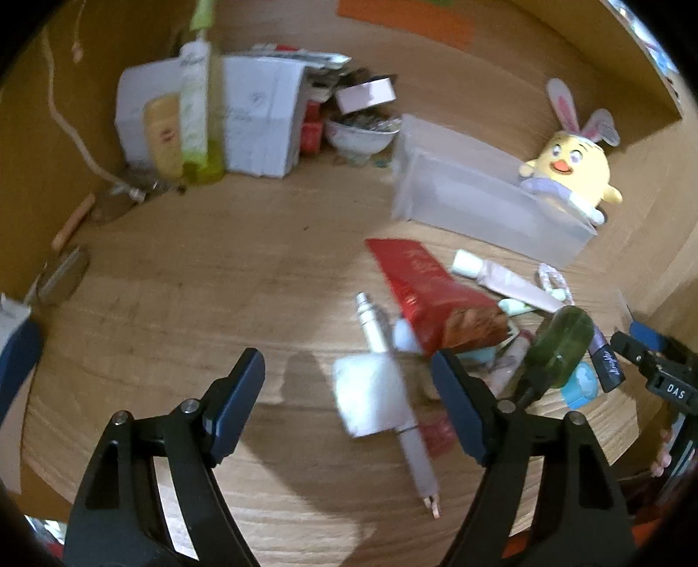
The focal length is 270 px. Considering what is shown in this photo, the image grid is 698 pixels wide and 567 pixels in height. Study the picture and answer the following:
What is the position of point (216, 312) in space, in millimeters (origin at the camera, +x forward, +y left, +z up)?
(156, 85, -19)

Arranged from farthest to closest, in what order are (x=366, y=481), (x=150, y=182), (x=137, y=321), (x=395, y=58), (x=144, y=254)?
(x=395, y=58) > (x=150, y=182) > (x=144, y=254) > (x=137, y=321) > (x=366, y=481)

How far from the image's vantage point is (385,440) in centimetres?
12.3

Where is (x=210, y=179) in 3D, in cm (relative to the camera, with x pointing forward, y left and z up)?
(25.1, 15.1, 11.3)

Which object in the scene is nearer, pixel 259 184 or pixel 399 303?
pixel 399 303

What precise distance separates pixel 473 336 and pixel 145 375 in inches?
7.45

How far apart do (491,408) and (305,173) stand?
0.30 meters

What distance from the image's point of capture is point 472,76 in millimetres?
305

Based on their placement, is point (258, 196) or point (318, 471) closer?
point (318, 471)

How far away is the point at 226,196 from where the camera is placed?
0.24 meters

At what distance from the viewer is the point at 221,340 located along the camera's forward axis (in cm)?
14.5

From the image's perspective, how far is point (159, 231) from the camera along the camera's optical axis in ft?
0.64

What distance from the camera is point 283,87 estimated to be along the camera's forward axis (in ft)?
0.66

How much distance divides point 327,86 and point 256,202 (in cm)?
16.6

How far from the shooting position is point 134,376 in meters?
0.11

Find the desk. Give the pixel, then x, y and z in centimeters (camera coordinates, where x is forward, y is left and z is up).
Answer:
[196, 284], at (16.7, 10.7, -0.1)

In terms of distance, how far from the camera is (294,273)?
190 mm

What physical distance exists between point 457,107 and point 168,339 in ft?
1.60
